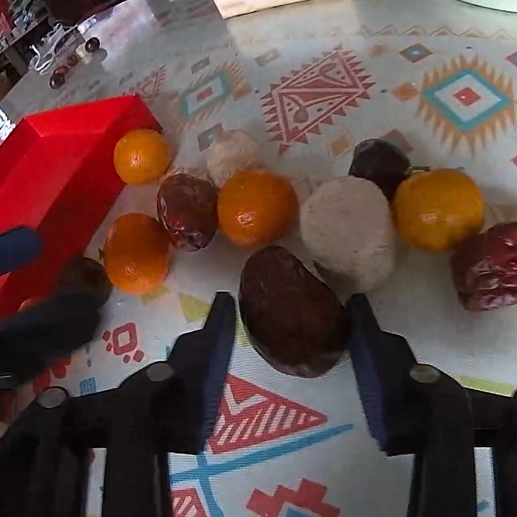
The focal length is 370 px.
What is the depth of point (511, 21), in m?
0.208
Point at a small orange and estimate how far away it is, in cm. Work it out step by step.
Pixel: (257, 206)
Edge pixels: (218, 216), (296, 197)
Span in the image = √((296 − 218)² + (216 − 197)²) = 80 px
True span ≈ 3.3 cm
Depth = focal length × true span ÷ span in the image = 370 × 3.3 ÷ 80 = 15.3 cm
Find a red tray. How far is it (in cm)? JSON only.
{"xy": [52, 179], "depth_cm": 27.5}
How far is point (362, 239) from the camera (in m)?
0.113
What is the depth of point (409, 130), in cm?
17.6
